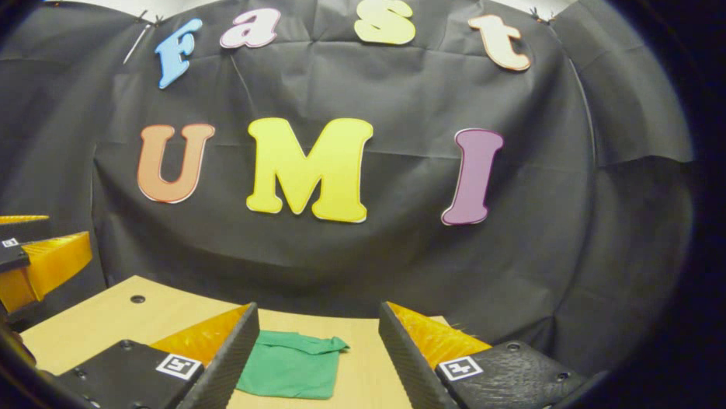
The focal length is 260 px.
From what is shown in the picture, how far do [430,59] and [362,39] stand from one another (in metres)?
0.222

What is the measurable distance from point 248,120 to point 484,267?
0.878 m

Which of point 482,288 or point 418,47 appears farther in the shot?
point 482,288

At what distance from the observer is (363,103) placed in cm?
63.4

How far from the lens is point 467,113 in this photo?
63.3 cm

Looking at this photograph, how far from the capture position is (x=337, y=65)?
0.620 m

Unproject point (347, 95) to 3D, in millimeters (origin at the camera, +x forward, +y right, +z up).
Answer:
(631, -33, 345)

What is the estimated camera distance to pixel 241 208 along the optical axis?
661mm

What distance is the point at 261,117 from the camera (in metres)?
0.628

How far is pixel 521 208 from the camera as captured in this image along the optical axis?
664mm

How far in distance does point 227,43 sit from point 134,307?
104.2cm

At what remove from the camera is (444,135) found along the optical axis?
641mm

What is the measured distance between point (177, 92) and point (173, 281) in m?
0.796

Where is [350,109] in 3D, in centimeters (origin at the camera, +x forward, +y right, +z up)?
(63.6, -2.7, 29.6)

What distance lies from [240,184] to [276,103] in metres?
0.290

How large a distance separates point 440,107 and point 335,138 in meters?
0.320

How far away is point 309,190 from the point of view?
2.162 feet

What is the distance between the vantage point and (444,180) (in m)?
0.652

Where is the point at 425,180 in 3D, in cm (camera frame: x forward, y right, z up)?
(65.3, 16.9, 7.1)

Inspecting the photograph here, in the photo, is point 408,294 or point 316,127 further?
point 408,294

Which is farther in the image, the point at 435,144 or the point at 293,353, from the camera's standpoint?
the point at 435,144
